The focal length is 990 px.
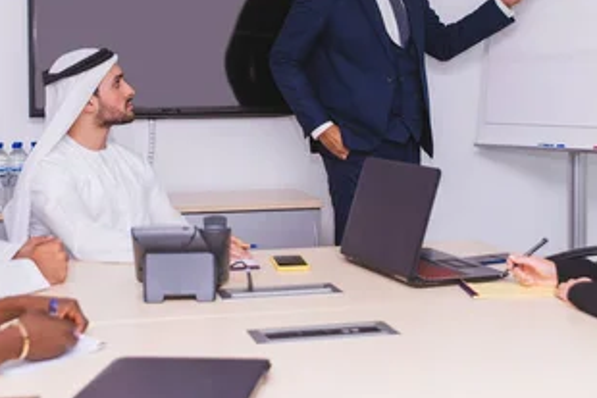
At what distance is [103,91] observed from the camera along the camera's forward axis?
3.24 meters

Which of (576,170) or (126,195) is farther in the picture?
(576,170)

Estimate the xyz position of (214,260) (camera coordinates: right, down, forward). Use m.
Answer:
(-0.19, 0.14, 2.29)

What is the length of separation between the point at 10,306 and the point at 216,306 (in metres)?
0.46

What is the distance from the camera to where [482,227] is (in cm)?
471

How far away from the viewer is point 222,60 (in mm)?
4541

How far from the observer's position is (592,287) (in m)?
2.15

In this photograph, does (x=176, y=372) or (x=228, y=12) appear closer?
(x=176, y=372)

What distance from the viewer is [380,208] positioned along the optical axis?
2591 mm

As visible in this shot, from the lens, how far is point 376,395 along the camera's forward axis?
1605 millimetres

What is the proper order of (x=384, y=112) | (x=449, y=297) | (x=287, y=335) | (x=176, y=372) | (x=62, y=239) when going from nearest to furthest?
(x=176, y=372) → (x=287, y=335) → (x=449, y=297) → (x=62, y=239) → (x=384, y=112)

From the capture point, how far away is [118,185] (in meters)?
3.30

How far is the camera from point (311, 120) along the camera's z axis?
390cm

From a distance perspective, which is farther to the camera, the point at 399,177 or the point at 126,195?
the point at 126,195

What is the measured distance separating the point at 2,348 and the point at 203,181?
299cm

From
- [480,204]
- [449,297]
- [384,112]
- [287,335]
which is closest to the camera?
[287,335]

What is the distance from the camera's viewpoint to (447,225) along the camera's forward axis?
15.3 ft

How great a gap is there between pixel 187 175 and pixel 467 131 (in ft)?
4.32

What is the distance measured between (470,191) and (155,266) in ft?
8.74

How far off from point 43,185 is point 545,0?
7.78 ft

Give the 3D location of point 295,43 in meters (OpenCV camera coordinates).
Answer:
(-0.01, -0.63, 3.99)

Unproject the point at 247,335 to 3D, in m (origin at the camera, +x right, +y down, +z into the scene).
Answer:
(-0.10, 0.27, 1.97)

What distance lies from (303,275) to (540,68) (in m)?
2.12
